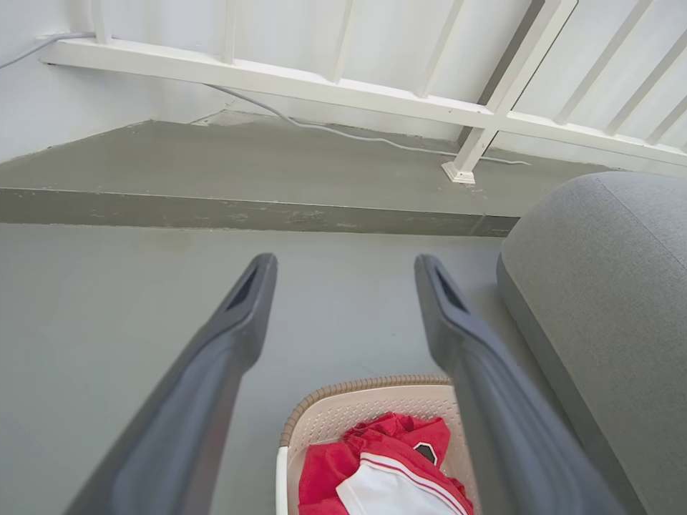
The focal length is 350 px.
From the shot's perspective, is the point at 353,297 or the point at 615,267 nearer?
the point at 615,267

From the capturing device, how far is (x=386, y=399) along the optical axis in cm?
44.0

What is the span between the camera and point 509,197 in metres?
0.90

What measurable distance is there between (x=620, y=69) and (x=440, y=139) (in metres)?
0.46

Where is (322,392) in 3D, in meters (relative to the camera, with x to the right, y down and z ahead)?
(-0.023, 0.145, 0.378)

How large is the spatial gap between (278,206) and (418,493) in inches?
19.32

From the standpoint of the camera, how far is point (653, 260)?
44.3 cm

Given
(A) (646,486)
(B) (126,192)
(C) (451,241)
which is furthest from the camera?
(C) (451,241)

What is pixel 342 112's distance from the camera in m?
0.90

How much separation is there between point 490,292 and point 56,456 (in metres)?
0.75

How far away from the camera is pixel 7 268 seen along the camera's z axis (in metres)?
0.49

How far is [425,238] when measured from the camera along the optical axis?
0.81m

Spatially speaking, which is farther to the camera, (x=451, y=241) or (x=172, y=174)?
(x=451, y=241)

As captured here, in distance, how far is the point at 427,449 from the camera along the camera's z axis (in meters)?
0.46

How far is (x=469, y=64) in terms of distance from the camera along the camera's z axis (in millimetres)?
916

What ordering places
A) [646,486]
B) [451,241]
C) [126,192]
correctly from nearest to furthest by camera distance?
[646,486]
[126,192]
[451,241]

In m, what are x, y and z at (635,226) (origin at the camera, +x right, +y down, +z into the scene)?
(0.397, -0.042, 0.471)

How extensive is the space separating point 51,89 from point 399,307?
27.36 inches

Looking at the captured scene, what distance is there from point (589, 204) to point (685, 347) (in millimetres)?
227

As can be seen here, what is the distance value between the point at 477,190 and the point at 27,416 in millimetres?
934

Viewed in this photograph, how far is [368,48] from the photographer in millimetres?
838

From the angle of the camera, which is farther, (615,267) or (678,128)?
(678,128)

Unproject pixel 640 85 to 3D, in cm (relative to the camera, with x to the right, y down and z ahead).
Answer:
(72.5, -41.9, 82.1)
